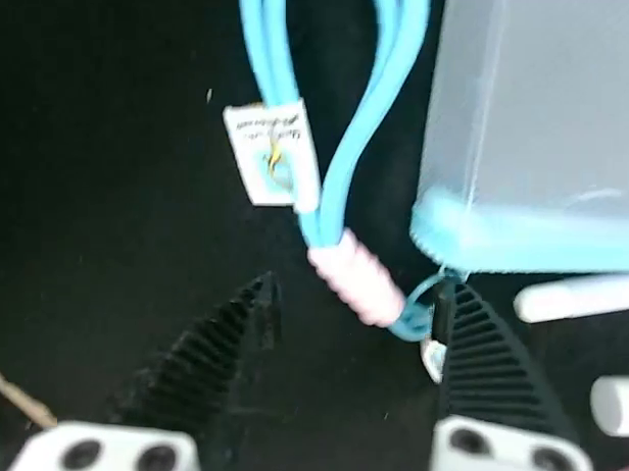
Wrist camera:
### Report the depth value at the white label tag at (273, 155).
13.9 centimetres

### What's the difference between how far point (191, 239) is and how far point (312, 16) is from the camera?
3.1 centimetres

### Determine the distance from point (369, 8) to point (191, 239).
9.0 centimetres

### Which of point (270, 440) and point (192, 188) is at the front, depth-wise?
point (192, 188)

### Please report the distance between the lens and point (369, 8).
12.5 centimetres

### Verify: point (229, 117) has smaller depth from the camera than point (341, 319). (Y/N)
Y

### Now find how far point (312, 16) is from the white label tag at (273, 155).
4.0 centimetres

